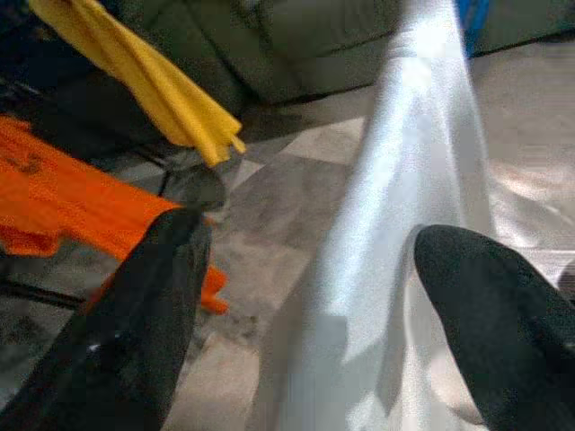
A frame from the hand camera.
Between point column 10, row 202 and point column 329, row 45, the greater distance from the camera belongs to point column 329, row 45.
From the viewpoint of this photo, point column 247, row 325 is 0.951 m away.
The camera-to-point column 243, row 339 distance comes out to 0.941 m.
